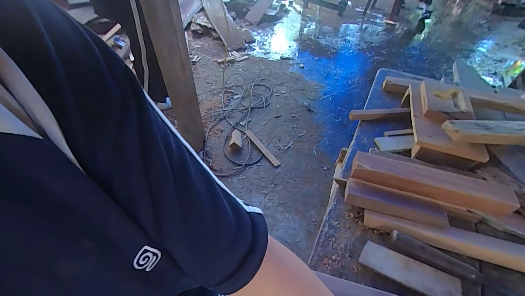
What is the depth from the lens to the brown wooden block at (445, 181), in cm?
49.8
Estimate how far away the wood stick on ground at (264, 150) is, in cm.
152.0
